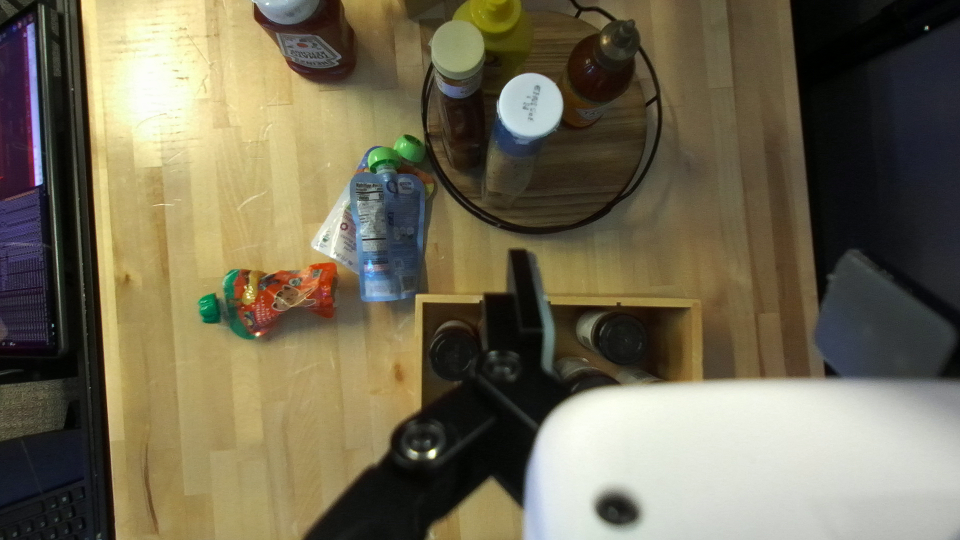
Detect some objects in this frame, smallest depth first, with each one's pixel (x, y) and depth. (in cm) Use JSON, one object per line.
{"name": "spice jar", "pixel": [530, 106], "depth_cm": 33.3}
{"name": "spice jar", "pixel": [457, 47], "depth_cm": 33.5}
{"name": "yellow mustard bottle", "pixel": [506, 29], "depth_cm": 40.2}
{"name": "brown sauce bottle", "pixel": [599, 68], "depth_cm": 41.1}
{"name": "spice jar", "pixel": [454, 347], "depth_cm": 43.9}
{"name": "spice jar", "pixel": [621, 338], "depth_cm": 44.7}
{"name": "red ketchup bottle", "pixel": [315, 38], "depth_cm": 46.2}
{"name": "spice jar", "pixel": [577, 374], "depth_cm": 46.2}
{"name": "spice jar", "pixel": [626, 375], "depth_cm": 48.7}
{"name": "wooden box", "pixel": [673, 326], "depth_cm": 49.3}
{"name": "red food pouch", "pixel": [253, 302], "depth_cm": 52.1}
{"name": "blue food pouch", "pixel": [388, 206], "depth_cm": 52.7}
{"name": "white food pouch", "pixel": [335, 238], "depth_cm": 52.8}
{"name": "round wooden tray", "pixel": [579, 175], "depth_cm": 54.1}

